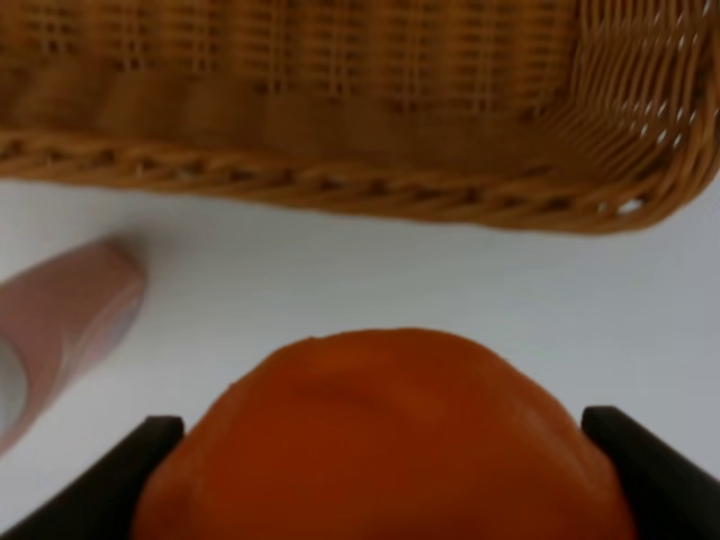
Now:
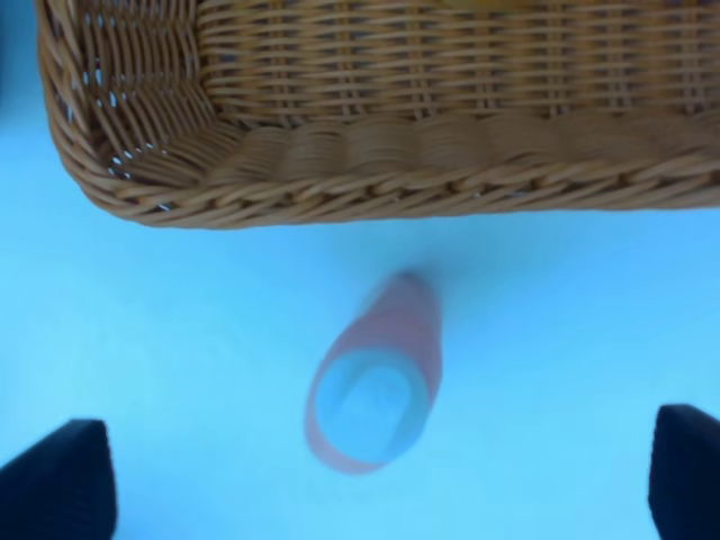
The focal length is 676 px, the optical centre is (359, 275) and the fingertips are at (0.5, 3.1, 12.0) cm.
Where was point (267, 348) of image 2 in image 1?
out of view
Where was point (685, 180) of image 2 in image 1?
[348, 185]
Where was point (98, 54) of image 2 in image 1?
out of view
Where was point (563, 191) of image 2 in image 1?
[231, 179]
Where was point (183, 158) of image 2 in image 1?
out of view
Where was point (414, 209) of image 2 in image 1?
[70, 176]
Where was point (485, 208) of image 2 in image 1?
[152, 186]
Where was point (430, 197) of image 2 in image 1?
[86, 164]
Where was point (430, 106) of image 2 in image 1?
[141, 57]
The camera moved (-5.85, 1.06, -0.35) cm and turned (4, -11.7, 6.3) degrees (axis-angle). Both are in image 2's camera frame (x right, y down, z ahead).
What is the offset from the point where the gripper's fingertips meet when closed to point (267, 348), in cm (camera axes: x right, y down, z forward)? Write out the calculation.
Match in image 1: out of view, so can't triangulate
Estimated depth ≈ 28.6 cm
Right of the camera = (x - centre x) · depth / focal length = (267 - 359) · 28.6 / 676 = -3.9 cm
Down from the camera = (y - centre y) · depth / focal length = (348 - 275) · 28.6 / 676 = 3.1 cm
Offset = (right, down, depth) - fingertips = (-3.9, 3.1, 28.6) - (0.5, 3.1, 12.0) = (-4.4, 0.0, 16.6) cm
If I closed now, would that point be between the fingertips? no
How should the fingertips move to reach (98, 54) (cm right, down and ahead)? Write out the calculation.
Match in image 1: out of view, so can't triangulate
Estimated depth ≈ 22.0 cm
Right of the camera = (x - centre x) · depth / focal length = (98 - 359) · 22.0 / 676 = -8.5 cm
Down from the camera = (y - centre y) · depth / focal length = (54 - 275) · 22.0 / 676 = -7.2 cm
Offset = (right, down, depth) - fingertips = (-8.5, -7.2, 22.0) - (0.5, 3.1, 12.0) = (-9.0, -10.3, 10.0) cm
If I closed now, would that point be between the fingertips? no
